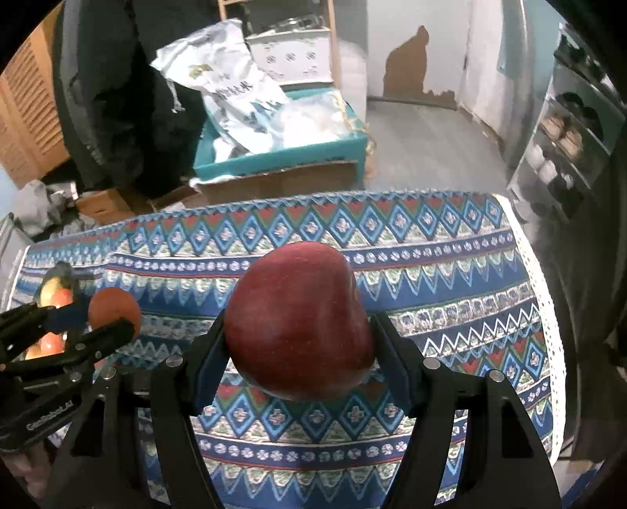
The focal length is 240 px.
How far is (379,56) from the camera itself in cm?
102.0

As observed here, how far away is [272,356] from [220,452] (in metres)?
0.18

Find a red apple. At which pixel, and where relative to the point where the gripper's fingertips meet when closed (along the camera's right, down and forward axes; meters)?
[298,321], offset (-0.003, -0.011, -0.041)

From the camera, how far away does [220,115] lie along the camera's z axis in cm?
43.2

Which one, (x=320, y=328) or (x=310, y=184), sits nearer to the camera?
(x=320, y=328)

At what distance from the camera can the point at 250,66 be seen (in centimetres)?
43.3

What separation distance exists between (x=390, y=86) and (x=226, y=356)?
5.423 feet

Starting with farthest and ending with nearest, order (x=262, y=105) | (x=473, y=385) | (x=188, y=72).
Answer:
(x=262, y=105) > (x=188, y=72) > (x=473, y=385)

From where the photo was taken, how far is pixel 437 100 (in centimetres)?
121.6

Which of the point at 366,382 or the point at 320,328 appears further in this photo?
the point at 366,382

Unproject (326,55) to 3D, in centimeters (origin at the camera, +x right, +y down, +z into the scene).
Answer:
(6.1, -52.2, 47.7)

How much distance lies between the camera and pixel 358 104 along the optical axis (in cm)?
90.9

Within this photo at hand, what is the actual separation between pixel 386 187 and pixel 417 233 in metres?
0.65

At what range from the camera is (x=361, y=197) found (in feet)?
0.94

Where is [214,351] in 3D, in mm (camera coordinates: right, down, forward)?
(-35, 39, 85)

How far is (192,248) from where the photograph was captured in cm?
28.7

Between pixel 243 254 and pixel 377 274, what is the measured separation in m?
0.15

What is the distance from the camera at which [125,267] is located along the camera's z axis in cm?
26.5
